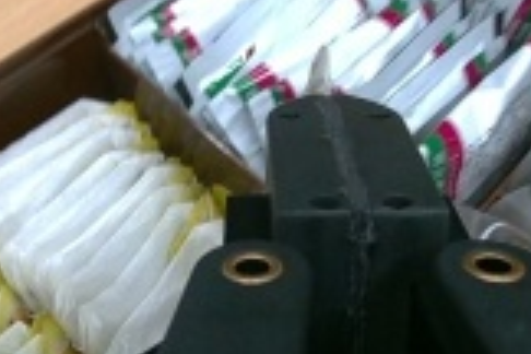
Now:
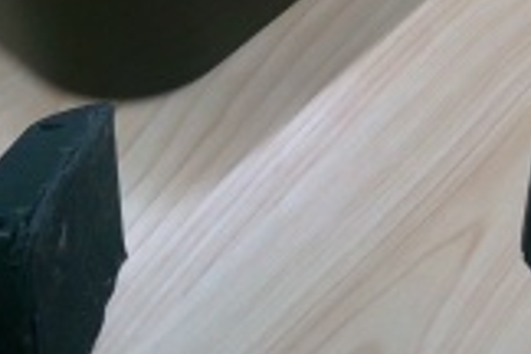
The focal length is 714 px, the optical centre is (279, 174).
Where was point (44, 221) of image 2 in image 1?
on the gripper
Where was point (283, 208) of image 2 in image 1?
out of view
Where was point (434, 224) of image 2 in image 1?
out of view
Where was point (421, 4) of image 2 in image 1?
out of view
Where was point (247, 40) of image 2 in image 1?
out of view
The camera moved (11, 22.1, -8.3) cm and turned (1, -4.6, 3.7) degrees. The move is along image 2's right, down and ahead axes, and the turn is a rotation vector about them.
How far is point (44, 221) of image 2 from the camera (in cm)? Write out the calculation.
Match in image 1: it moves with the camera, so can't triangulate
Depth by eye ≈ 7.8 cm
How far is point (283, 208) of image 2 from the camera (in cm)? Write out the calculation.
Match in image 1: out of view, so can't triangulate
Depth by eye ≈ 21.0 cm
